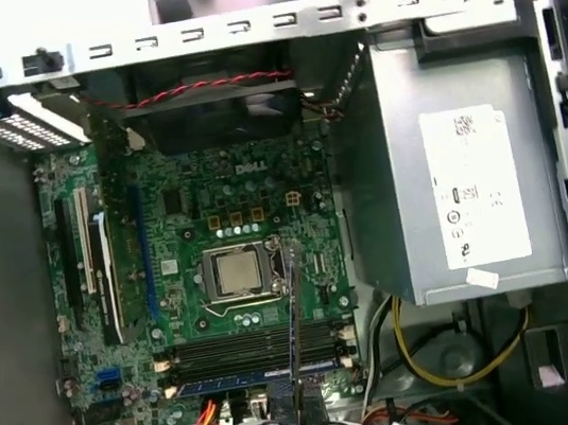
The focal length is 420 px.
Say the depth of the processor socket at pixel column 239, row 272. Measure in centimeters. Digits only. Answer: 34
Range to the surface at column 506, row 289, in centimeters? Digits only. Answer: 21
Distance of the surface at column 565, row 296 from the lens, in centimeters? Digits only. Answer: 23
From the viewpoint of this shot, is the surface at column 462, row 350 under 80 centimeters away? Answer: yes
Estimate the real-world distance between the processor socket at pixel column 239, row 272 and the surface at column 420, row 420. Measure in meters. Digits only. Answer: 0.19
